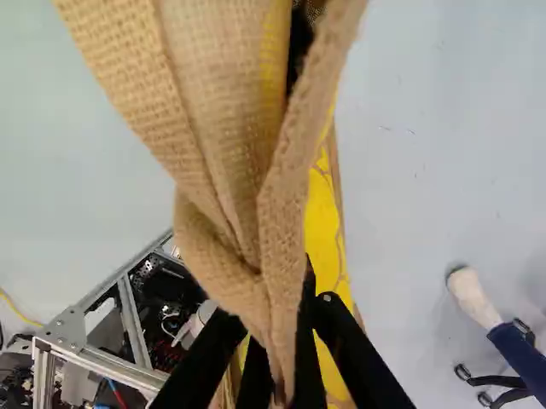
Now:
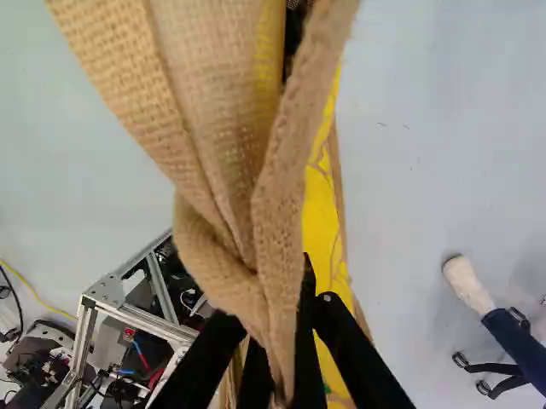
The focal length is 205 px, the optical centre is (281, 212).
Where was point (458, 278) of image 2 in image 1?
[463, 290]
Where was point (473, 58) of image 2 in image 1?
[481, 59]
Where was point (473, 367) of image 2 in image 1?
[475, 380]
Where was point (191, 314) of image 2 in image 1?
[174, 344]
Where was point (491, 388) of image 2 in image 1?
[493, 399]
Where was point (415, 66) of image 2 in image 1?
[421, 66]
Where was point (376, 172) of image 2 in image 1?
[378, 179]
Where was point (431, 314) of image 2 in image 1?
[433, 327]
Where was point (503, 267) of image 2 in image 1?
[508, 278]
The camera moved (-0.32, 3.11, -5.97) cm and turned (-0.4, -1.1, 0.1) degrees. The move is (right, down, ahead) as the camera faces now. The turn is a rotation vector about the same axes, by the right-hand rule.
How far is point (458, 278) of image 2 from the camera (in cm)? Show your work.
In image 1: (463, 290)
Lens distortion: small
Without the rotation = (463, 290) rotated by (0.4, 1.1, -0.1) degrees = (470, 289)
Parallax in x = 470 − 458 = 12 px
Pixels from centre = 470 − 281 = 189 px
Depth = (focal length × move right − pixels from centre × move ahead) ÷ parallax = (205 × (-0.32) − 189 × (-5.97)) ÷ 12 = (-65.6 − (-1128.33)) ÷ 12 = 1062.73 ÷ 12 = 88.6 cm
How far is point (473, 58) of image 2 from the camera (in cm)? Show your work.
In image 1: (481, 59)
Lens distortion: too large to triangulate
Depth by eye ≈ 64.5 cm
